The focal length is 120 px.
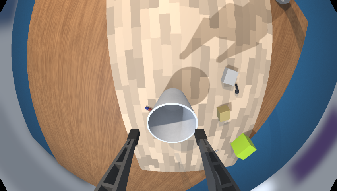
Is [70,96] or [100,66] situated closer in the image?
[100,66]

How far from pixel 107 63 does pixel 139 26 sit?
118 millimetres

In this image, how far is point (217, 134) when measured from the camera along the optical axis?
1.088 feet

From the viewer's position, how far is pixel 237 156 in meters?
0.297

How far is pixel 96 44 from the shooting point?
0.236 metres

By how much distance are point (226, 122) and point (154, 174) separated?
0.407 metres

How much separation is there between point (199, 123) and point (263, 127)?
163.0cm

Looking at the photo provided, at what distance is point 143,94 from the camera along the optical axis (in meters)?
0.286

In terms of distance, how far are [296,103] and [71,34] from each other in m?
2.527

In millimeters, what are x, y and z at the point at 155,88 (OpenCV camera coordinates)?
(-31, -17, 277)

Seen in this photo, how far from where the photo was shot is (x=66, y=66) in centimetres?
25.9

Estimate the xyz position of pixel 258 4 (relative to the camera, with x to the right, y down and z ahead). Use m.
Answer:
(0.228, -0.231, 0.166)

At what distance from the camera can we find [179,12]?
7.96 inches

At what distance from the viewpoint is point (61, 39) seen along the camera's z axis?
0.223 m

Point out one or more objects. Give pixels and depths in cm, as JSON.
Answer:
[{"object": "cube", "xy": [223, 113], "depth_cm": 26.4}, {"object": "cup", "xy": [172, 117], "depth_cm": 27.4}, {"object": "block", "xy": [229, 76], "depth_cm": 23.8}, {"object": "bolt", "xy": [236, 89], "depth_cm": 25.9}]

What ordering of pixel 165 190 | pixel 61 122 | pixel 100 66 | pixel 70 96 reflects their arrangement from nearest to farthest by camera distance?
pixel 100 66 < pixel 70 96 < pixel 61 122 < pixel 165 190

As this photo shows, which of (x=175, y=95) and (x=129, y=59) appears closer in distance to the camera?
(x=175, y=95)

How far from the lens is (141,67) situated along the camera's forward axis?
0.843 ft
